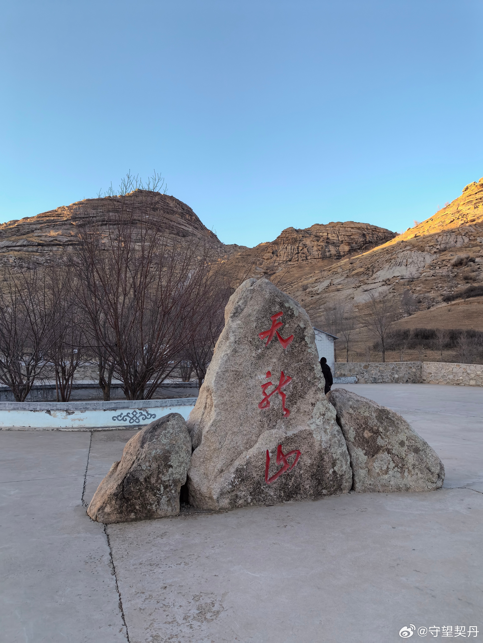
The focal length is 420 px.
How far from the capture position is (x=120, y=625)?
233 centimetres

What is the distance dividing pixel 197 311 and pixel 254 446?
21.1 ft

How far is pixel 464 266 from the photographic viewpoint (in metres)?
53.9

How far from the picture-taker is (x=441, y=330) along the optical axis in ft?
105

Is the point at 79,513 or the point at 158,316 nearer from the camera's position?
the point at 79,513

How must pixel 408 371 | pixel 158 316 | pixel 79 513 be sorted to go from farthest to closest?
pixel 408 371, pixel 158 316, pixel 79 513

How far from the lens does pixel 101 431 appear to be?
28.4 ft

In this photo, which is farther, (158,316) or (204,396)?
(158,316)

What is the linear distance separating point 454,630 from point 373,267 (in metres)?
64.4

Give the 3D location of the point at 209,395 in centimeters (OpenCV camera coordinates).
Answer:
(-34, 81, 455)

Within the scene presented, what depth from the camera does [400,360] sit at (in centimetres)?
3150

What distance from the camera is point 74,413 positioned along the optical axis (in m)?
8.62

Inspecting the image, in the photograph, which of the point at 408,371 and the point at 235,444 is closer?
the point at 235,444

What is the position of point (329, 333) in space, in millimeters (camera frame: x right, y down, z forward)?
(7256, 1000, 34094)

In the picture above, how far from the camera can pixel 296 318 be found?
15.3 ft

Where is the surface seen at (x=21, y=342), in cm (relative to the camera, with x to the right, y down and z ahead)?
(-582, 56, 1100)

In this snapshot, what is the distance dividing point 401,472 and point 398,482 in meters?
0.11

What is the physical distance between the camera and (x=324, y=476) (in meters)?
4.45

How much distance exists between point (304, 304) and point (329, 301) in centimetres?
344

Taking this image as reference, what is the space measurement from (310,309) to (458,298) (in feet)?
57.7

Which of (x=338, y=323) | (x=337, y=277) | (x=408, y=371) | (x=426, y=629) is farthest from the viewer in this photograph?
(x=337, y=277)

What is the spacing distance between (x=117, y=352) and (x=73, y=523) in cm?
600

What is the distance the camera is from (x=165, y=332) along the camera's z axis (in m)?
9.39
